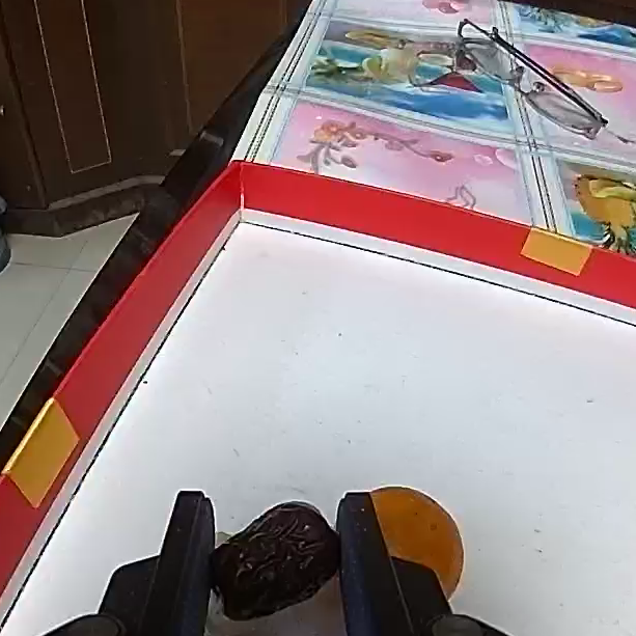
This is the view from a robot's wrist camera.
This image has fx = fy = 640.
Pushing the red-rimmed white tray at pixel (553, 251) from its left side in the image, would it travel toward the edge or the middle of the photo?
The edge.
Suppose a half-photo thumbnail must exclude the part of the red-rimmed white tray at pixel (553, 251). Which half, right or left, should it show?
Left.
